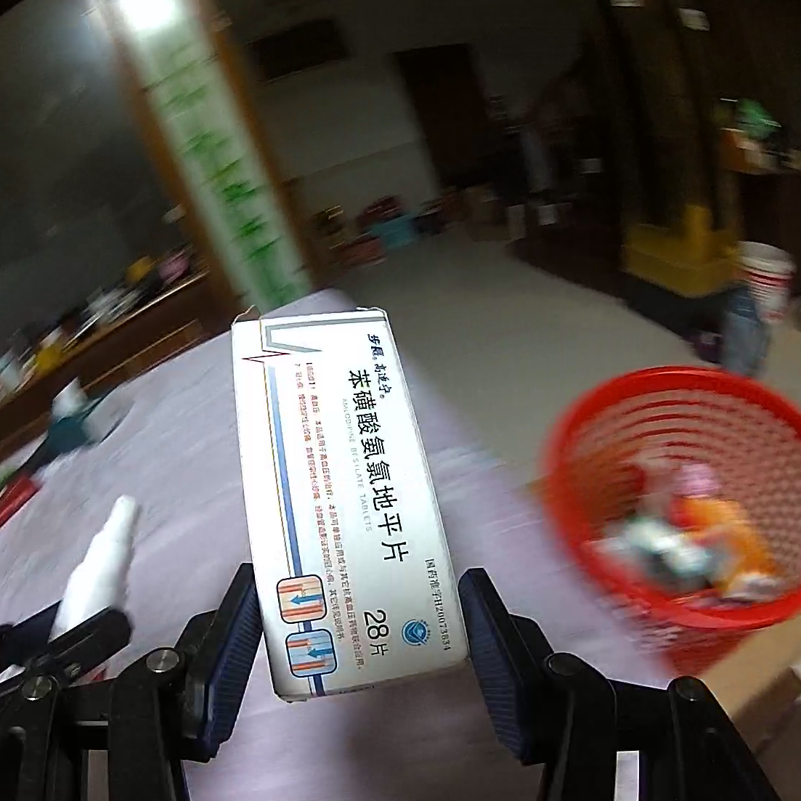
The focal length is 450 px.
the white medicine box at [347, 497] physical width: 0.044 m
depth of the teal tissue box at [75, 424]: 0.592 m
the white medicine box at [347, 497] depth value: 0.100 m
